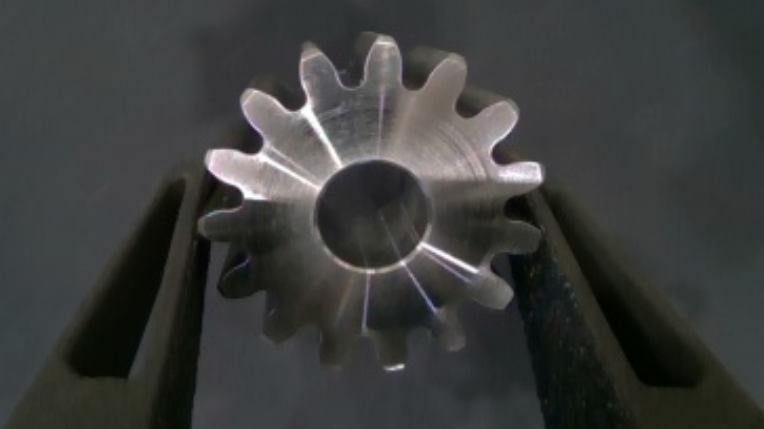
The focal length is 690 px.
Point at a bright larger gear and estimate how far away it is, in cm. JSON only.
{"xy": [375, 219], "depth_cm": 10.3}
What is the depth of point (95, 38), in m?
0.168
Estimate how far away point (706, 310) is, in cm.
19.2
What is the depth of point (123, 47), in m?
0.169
